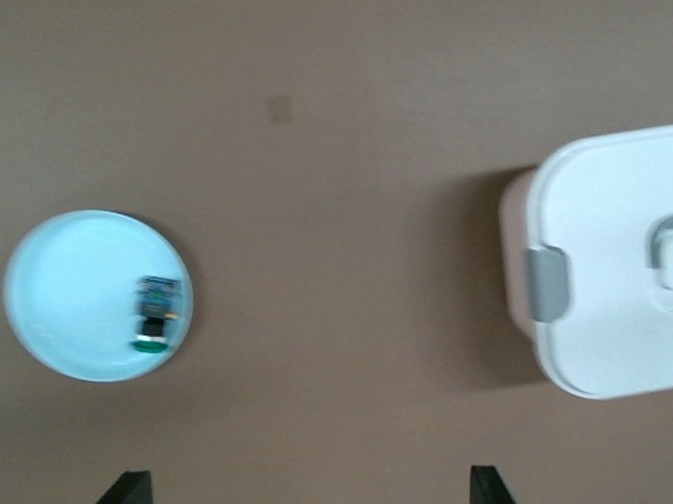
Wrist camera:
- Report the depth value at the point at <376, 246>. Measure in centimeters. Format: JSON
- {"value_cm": 60.1}
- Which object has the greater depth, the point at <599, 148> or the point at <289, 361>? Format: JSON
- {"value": "point at <289, 361>"}
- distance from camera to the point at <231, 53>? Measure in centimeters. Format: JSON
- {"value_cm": 56.9}
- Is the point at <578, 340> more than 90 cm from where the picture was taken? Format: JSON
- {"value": false}
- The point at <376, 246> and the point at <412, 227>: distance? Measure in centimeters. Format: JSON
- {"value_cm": 4.6}
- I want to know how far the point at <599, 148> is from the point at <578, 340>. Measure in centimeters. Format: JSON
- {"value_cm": 16.8}
